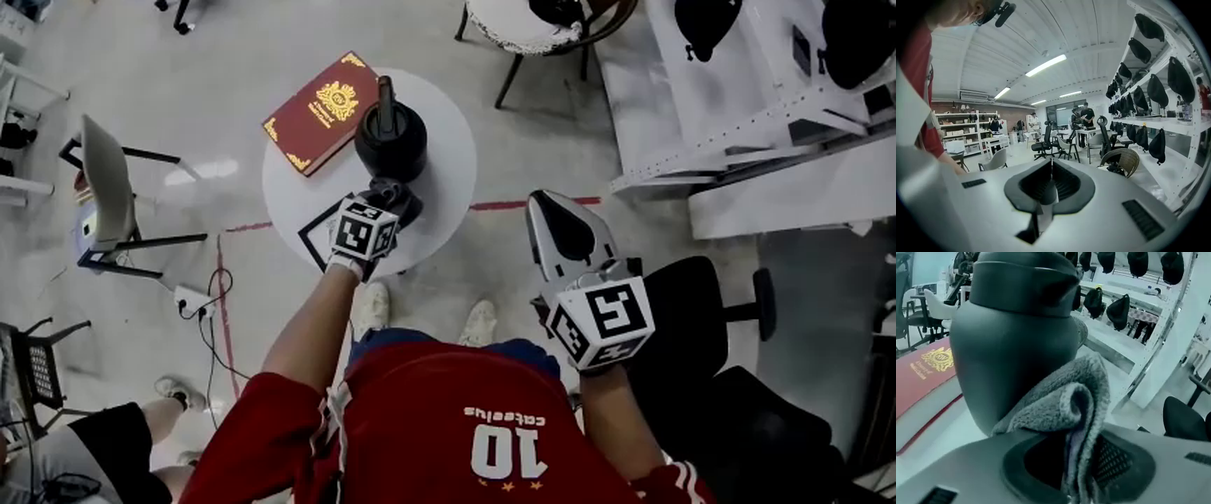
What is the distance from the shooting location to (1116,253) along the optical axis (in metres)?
0.68

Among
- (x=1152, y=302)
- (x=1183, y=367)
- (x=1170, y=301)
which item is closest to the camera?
(x=1170, y=301)

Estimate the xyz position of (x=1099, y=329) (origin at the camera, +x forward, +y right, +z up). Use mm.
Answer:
(1058, 450, 473)

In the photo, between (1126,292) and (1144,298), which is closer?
(1144,298)

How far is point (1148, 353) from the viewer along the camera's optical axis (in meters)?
0.66

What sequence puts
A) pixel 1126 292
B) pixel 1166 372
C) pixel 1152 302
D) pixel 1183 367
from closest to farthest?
pixel 1152 302 → pixel 1126 292 → pixel 1166 372 → pixel 1183 367

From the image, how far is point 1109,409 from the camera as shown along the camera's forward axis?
1.07 m

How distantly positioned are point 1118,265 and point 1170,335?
111.5 cm

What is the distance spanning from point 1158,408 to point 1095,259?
6.900 feet

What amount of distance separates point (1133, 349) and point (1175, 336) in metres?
0.47

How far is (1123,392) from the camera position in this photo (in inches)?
36.15

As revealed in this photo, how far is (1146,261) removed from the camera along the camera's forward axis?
0.41m

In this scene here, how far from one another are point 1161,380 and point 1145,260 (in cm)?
110.9

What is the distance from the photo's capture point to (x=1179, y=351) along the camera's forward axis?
748mm

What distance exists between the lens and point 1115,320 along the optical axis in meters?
0.73

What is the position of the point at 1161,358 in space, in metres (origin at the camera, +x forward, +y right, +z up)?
(0.892, 1.065, 0.165)

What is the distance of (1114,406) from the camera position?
40.95 inches

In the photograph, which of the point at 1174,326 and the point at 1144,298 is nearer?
the point at 1144,298

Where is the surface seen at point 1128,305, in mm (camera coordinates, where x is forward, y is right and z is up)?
(646, 519, 503)

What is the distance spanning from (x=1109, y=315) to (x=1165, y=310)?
380 mm

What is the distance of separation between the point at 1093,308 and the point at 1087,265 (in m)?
0.46

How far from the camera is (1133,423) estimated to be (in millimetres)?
1029
